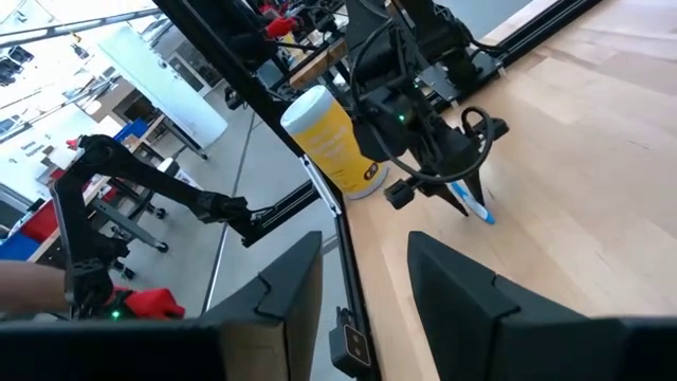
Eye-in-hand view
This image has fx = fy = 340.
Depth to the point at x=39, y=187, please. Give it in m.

4.67 m

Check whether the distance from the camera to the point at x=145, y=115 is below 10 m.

Yes

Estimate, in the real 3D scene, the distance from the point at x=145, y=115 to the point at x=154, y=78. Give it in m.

0.65 m

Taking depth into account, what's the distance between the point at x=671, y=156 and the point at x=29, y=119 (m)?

6.55 m

